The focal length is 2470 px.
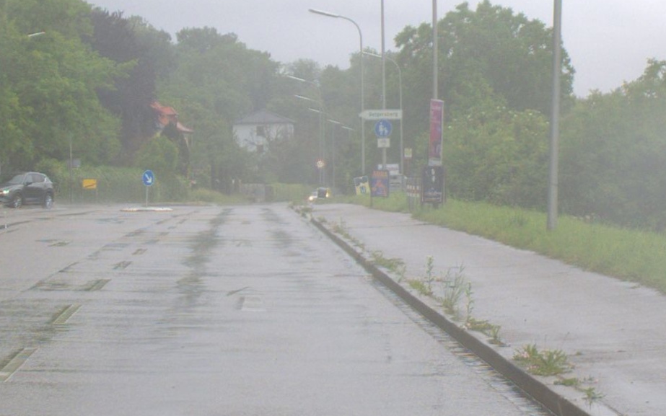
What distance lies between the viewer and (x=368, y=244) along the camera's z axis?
140ft

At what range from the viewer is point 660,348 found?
1792 centimetres

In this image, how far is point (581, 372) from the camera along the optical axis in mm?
16140

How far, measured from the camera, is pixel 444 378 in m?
17.1

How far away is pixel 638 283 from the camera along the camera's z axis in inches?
1011

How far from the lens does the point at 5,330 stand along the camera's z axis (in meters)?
20.9

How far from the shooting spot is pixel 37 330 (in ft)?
69.2
